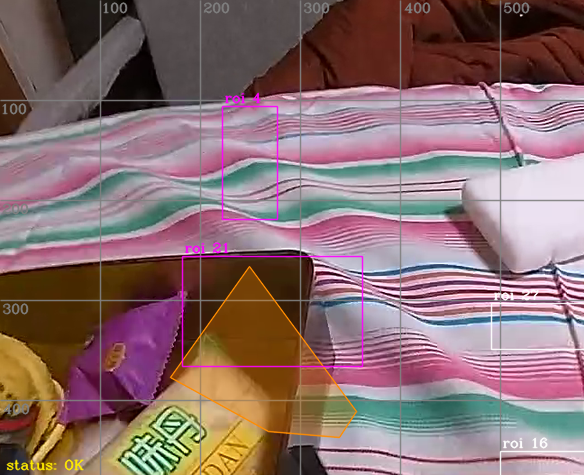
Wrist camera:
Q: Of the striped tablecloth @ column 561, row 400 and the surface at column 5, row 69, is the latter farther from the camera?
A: Yes
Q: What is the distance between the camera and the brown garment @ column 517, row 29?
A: 527 mm
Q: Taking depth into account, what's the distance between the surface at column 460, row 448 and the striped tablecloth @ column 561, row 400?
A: 48 mm
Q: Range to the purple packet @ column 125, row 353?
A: 211 mm
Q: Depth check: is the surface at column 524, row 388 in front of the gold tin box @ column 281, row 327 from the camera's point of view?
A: Yes
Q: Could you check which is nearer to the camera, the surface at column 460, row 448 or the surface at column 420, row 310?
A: The surface at column 460, row 448
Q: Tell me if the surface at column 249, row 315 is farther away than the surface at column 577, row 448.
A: Yes
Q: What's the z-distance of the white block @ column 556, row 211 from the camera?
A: 249 mm
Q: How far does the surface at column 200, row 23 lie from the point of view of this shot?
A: 926 mm
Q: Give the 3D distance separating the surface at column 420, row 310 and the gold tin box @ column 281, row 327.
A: 63 mm
